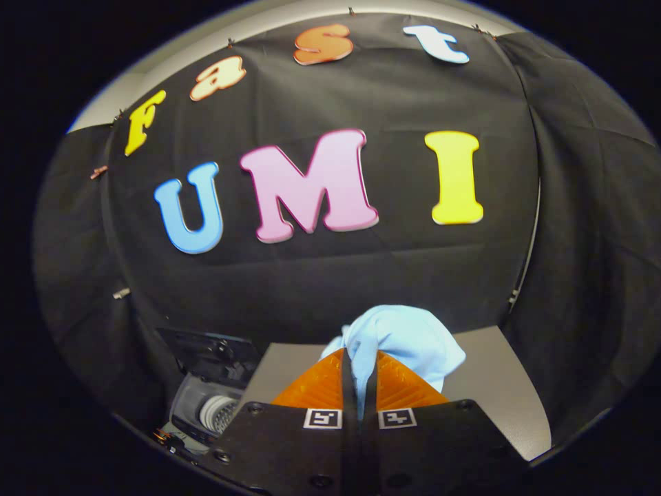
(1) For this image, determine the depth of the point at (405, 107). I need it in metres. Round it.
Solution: Around 0.47 m.
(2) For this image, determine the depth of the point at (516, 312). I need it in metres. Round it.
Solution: Around 0.61 m.
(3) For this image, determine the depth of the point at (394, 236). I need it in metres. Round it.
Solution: Around 0.59 m.
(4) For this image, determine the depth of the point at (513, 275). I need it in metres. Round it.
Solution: Around 0.58 m.
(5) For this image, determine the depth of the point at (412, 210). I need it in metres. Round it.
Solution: Around 0.56 m.
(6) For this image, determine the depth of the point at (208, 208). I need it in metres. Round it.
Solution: Around 0.63 m.
